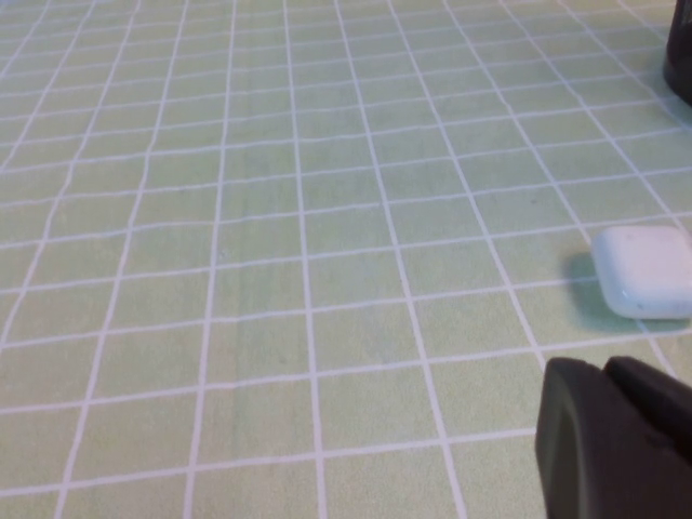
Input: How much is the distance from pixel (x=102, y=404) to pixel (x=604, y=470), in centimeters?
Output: 24.4 cm
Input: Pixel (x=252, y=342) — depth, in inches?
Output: 11.7 in
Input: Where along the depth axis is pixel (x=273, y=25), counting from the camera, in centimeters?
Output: 58.1 cm
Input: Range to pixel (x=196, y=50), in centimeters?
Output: 54.9 cm
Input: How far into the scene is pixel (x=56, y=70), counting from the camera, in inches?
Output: 21.0 in
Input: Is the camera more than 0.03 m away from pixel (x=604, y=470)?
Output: yes
